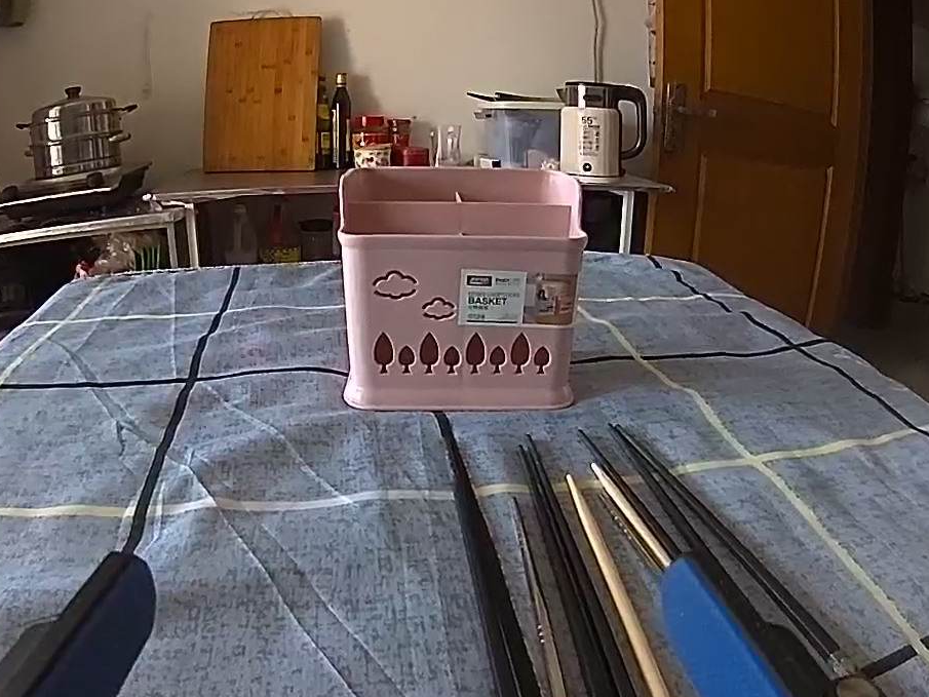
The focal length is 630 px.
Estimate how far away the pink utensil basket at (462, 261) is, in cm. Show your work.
True size ≈ 13.7 cm
Edges: (344, 288), (576, 288)
Apparent size = 576 − 344 = 232 px
Depth = focal length × true size ÷ apparent size = 630 × 13.7 ÷ 232 = 37.2 cm
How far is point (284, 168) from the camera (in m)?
1.598
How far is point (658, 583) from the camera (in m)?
0.243
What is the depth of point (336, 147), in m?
1.625
